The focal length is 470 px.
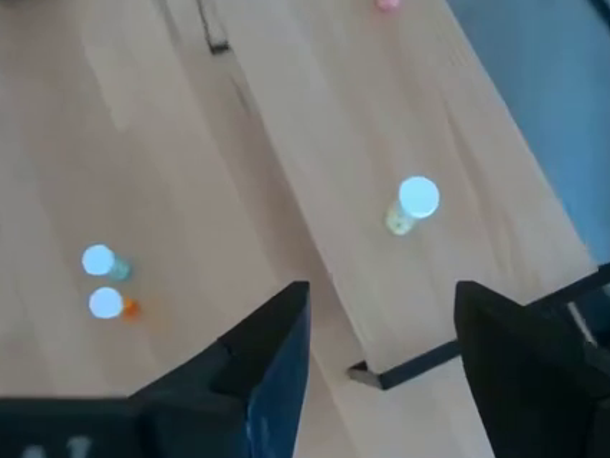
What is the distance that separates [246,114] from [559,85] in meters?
1.396

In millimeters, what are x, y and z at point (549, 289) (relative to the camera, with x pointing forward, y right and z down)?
(342, 188, 46)

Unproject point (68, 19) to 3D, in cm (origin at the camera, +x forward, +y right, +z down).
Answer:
(56.4, -28.3, -25.1)

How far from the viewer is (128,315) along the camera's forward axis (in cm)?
46.8

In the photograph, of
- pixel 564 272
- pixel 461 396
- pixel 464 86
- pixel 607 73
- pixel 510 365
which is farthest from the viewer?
pixel 607 73

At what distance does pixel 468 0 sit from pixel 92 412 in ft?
6.105

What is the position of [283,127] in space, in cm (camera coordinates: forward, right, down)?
(37.3, -1.7, -8.2)

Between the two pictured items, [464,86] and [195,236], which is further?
[195,236]

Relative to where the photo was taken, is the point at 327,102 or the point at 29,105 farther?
the point at 29,105

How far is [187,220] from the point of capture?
502mm

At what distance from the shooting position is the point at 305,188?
359mm

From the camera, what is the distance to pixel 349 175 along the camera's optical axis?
0.363 meters

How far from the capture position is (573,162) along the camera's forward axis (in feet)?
4.650

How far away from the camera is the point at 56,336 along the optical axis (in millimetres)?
465

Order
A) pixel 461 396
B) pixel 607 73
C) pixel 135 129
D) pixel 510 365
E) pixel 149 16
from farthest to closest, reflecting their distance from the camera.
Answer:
pixel 607 73 > pixel 149 16 > pixel 135 129 > pixel 461 396 > pixel 510 365

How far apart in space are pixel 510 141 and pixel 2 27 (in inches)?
22.92

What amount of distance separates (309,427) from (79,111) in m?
0.425

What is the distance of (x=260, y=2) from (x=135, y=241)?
269mm

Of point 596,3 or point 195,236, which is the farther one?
point 596,3

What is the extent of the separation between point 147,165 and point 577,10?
5.814 feet

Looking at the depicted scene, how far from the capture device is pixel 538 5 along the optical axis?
63.56 inches

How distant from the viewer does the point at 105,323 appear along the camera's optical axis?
0.470m

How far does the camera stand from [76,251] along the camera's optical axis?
489mm
